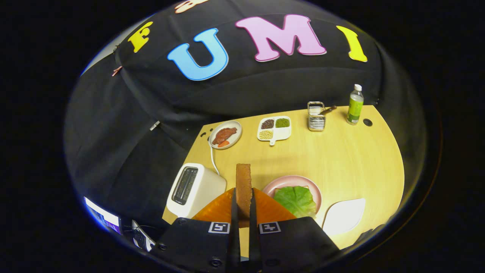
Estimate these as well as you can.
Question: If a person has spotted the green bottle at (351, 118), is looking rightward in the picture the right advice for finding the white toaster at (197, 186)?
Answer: no

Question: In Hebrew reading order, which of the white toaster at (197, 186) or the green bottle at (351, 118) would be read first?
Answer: the green bottle

